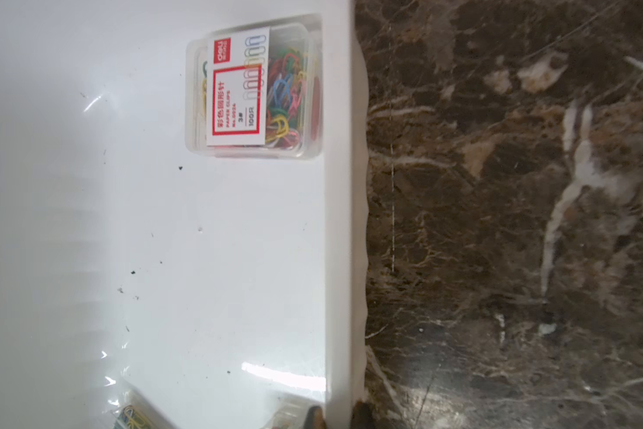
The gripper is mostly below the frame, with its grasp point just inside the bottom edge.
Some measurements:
Tell me whether the jaws would still fall short of the label at x=239, y=50 once pushed 200 mm along their axis. Answer yes or no.
no
The label at x=239, y=50 right of the gripper? Answer yes or no.
no
My fingers need to get to the large shallow white plastic tray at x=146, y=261. Left or right, up or down, forward or back, by how much each?
left: 124 mm; up: 3 mm; forward: 102 mm
